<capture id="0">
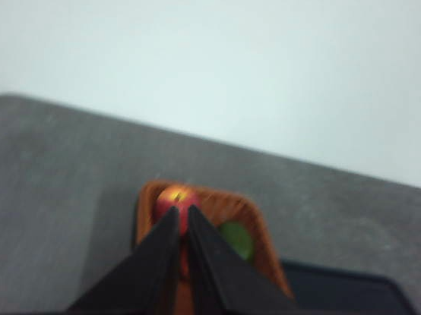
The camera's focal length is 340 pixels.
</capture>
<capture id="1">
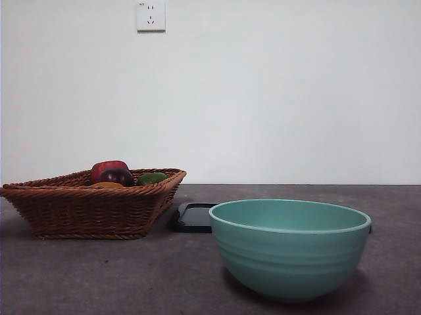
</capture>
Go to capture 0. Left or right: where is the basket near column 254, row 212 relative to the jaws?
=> Right
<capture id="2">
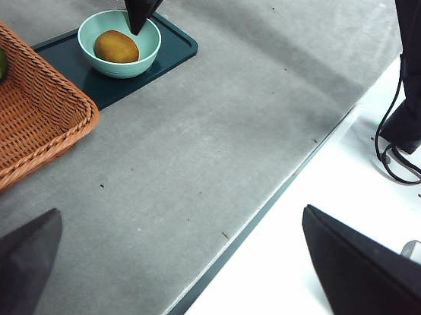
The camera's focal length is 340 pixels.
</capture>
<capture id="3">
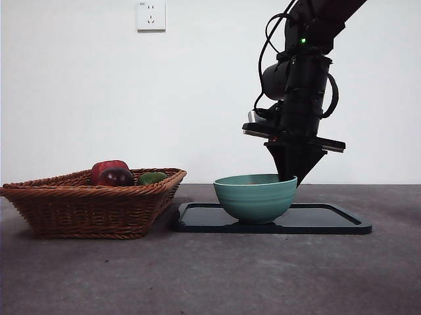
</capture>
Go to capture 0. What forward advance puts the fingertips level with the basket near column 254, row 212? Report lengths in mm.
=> 361 mm
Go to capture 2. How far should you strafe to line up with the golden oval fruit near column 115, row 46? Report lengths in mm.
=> Left 101 mm
